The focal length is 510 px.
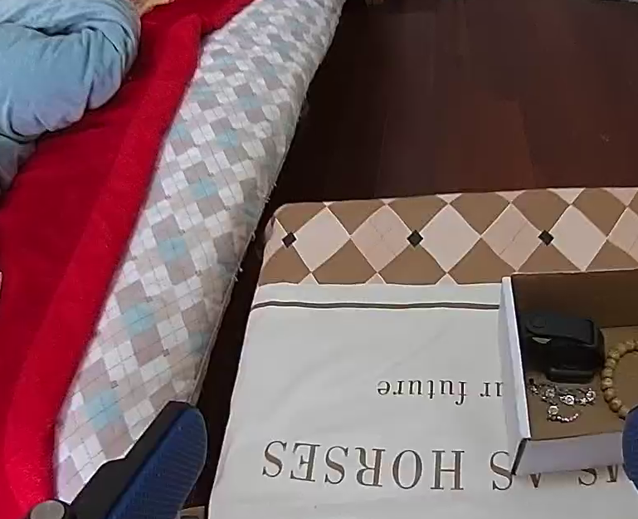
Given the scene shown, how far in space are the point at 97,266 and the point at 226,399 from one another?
7.34 inches

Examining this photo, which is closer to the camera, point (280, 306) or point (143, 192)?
point (280, 306)

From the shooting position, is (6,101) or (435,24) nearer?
(6,101)

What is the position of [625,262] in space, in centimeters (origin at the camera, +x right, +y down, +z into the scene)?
(27.1, 0.3, 39.3)

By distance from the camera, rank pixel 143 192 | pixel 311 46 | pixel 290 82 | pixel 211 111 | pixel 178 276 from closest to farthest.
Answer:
1. pixel 178 276
2. pixel 143 192
3. pixel 211 111
4. pixel 290 82
5. pixel 311 46

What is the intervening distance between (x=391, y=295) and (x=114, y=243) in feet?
0.919

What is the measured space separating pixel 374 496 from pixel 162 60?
0.663 m

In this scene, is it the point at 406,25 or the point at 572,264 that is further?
the point at 406,25

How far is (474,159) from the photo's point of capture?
3.961 ft

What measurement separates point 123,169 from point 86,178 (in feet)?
0.176

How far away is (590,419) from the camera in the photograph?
1.034ft

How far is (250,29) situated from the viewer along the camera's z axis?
813 millimetres

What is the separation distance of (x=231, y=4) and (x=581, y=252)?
788mm

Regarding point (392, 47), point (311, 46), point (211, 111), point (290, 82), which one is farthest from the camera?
point (392, 47)

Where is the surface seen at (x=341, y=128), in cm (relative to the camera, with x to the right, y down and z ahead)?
(5.7, -36.7, 139.9)

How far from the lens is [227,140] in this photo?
0.626m

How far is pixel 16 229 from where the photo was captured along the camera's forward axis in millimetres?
529

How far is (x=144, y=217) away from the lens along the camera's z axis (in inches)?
20.86

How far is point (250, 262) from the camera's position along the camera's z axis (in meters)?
0.609

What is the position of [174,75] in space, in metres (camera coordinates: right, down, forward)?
(-0.216, -0.259, 0.683)

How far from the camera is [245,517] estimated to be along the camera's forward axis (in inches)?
12.96

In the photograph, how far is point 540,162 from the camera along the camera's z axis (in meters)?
1.154

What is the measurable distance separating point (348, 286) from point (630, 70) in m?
1.505
